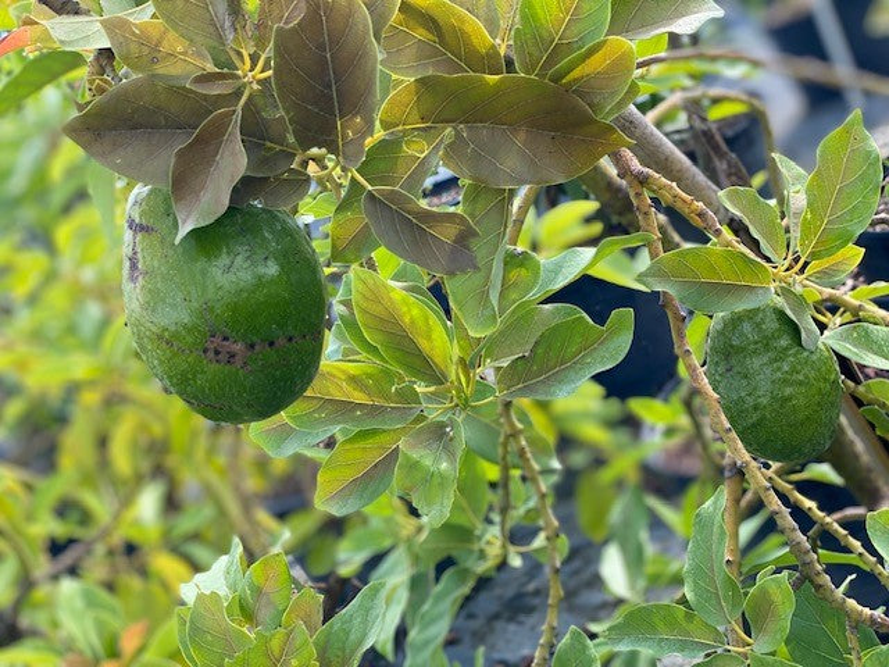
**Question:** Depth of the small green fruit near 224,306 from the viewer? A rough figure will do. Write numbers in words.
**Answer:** Seven hundred fifty-three millimetres

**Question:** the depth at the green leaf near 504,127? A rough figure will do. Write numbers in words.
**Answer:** Seven hundred sixty-four millimetres

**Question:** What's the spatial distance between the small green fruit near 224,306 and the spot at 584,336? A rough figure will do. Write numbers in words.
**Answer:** One hundred eighty millimetres

